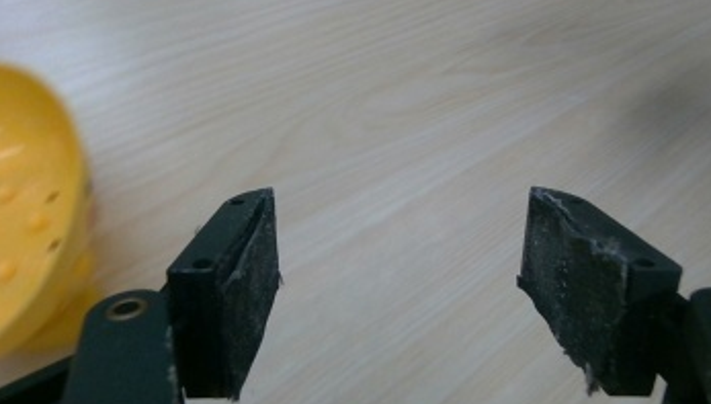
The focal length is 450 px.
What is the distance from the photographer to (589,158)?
27.0cm

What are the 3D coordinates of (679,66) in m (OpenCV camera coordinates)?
(0.264, -0.110, 0.349)

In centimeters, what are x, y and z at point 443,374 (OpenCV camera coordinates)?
(3.7, 7.1, 18.4)

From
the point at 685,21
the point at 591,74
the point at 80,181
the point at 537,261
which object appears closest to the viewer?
the point at 537,261

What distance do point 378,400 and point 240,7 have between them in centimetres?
27.5

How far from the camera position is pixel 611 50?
1.151 feet

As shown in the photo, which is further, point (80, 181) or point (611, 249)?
point (80, 181)

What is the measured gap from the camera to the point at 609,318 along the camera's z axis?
0.070m

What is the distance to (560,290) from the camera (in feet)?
0.279

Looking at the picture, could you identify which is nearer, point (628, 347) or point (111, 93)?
point (628, 347)

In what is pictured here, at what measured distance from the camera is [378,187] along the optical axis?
23.5 cm

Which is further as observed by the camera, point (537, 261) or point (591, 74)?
point (591, 74)

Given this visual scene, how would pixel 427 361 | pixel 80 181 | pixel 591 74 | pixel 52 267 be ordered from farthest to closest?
pixel 591 74 > pixel 427 361 > pixel 80 181 > pixel 52 267

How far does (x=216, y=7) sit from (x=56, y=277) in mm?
233

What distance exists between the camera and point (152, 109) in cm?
24.7

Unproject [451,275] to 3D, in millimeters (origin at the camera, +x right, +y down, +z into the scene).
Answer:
(46, 35, 211)

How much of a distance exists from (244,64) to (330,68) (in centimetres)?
5.5

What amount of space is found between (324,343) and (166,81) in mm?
181

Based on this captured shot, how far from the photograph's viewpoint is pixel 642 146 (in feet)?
0.933

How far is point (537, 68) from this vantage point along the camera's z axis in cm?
32.1

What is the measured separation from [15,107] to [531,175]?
0.255 metres

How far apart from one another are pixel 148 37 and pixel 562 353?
296 millimetres

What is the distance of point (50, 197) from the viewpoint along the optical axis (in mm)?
179
